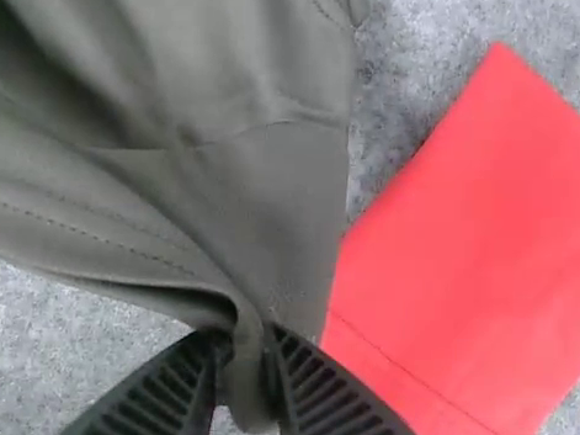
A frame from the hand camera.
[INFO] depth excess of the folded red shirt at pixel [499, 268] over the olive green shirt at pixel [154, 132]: 4 cm
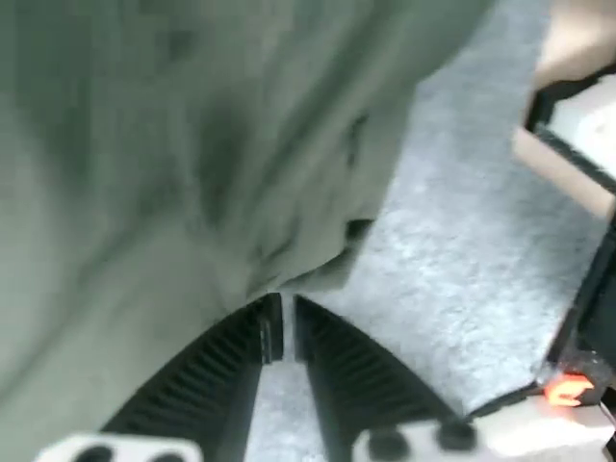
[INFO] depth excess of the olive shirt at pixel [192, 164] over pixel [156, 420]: 6 cm
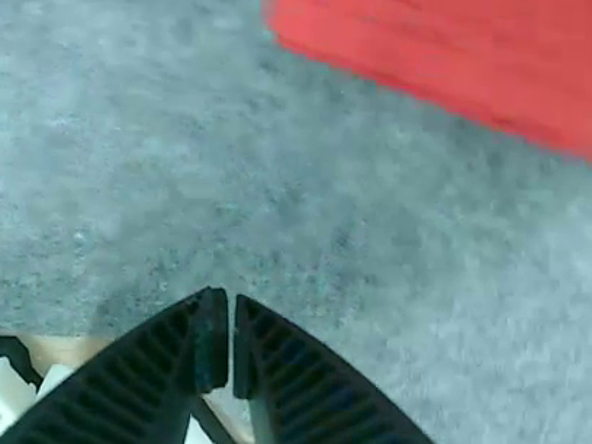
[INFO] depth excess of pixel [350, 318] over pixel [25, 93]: 4 cm
